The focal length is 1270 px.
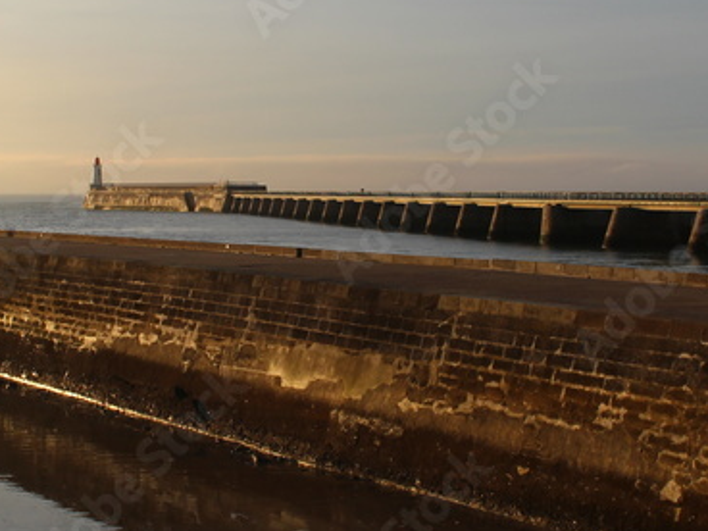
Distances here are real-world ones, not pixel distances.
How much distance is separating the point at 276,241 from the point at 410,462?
54.8 m

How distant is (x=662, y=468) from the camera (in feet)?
32.2

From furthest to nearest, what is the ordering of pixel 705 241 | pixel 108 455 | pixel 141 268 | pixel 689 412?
pixel 705 241 → pixel 141 268 → pixel 108 455 → pixel 689 412

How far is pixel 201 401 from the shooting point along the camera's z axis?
1532 centimetres

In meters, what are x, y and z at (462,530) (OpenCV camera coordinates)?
(0.87, 2.16, 10.56)

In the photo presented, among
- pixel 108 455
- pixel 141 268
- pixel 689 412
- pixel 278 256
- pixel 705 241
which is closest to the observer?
pixel 689 412

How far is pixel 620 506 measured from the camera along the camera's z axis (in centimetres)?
1000

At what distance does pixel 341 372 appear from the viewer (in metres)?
13.4

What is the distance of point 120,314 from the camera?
58.4 ft

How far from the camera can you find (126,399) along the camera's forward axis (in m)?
16.7

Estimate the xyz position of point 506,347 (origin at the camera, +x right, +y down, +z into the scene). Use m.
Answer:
(1.36, 0.74, 11.70)

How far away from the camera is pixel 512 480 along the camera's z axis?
1099cm

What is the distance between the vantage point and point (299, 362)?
14.1 meters

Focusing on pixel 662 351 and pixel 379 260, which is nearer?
pixel 662 351

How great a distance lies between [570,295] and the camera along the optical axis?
14340mm

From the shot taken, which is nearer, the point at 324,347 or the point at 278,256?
the point at 324,347

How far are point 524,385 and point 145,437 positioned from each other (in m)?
5.38

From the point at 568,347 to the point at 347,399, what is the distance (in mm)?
2933

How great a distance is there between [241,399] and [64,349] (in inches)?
198

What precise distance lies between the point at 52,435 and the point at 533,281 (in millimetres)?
6559

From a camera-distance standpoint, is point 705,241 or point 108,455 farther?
point 705,241

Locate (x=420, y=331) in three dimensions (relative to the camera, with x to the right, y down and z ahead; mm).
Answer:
(640, 659, 12778)

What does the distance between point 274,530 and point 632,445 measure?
2946 millimetres
